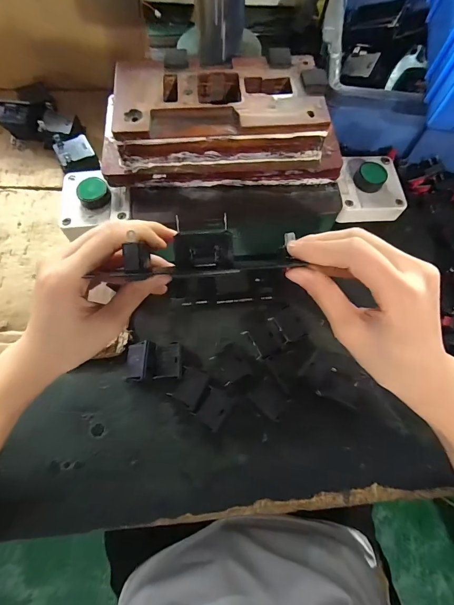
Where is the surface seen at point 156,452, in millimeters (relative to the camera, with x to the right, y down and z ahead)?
(-61, 131, 282)

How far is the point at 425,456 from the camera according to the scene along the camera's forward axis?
0.28 metres

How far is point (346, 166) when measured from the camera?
0.33m

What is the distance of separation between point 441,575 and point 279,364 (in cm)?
97.7

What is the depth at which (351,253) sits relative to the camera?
6.80 inches

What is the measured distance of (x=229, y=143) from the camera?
27.2 centimetres

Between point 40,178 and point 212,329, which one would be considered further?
point 40,178

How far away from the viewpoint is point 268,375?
0.976 feet

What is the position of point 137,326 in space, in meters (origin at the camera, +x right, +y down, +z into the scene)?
(-0.089, 0.024, 0.323)

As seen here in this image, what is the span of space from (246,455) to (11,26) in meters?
0.53

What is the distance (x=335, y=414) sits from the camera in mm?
292

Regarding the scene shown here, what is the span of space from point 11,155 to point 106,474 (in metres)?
0.38

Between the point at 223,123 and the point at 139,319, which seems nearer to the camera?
the point at 223,123

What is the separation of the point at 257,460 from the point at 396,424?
0.427ft

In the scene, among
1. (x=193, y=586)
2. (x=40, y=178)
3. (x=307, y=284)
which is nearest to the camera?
(x=307, y=284)

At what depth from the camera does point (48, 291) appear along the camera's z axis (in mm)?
187

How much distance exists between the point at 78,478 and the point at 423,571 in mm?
1016

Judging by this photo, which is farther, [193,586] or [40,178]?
[40,178]

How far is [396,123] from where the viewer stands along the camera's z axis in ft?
1.10

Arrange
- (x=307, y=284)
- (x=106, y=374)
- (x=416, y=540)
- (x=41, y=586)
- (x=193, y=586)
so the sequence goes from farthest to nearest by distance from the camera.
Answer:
(x=416, y=540)
(x=41, y=586)
(x=193, y=586)
(x=106, y=374)
(x=307, y=284)

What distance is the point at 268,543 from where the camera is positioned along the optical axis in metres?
0.36

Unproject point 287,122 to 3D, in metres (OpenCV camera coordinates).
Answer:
(0.050, -0.149, 0.267)
